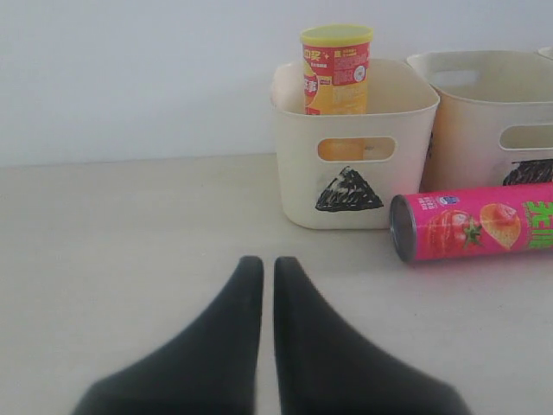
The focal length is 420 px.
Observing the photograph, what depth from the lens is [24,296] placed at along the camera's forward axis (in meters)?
0.42

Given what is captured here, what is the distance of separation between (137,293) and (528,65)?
580 millimetres

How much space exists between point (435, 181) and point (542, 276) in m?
0.15

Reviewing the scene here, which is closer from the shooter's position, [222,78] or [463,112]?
[463,112]

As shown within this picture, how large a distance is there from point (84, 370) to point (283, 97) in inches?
15.76

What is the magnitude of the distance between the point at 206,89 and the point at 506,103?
1.321ft

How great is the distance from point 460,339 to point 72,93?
0.59 meters

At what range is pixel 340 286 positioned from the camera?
0.41m

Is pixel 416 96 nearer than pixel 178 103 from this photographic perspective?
Yes

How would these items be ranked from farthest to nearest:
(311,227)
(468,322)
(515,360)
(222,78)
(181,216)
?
(222,78) → (181,216) → (311,227) → (468,322) → (515,360)

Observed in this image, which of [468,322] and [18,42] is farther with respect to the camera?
[18,42]

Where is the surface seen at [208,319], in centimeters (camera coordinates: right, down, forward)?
(-1.3, 2.5, 8.1)

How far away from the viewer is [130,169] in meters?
0.67

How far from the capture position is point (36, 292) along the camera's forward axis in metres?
0.42

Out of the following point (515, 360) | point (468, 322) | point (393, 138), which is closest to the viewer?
point (515, 360)

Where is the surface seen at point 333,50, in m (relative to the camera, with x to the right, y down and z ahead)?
(0.055, -0.127, 0.394)

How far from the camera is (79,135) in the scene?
667 millimetres

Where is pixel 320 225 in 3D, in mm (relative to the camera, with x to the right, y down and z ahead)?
(52, 42, 485)

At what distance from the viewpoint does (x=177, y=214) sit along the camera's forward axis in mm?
538

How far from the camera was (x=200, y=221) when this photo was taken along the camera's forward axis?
0.52 m

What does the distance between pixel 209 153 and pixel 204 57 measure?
15.3 centimetres

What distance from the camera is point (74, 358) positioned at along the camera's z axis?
13.73 inches

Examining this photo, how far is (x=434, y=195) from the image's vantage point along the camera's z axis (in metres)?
0.41
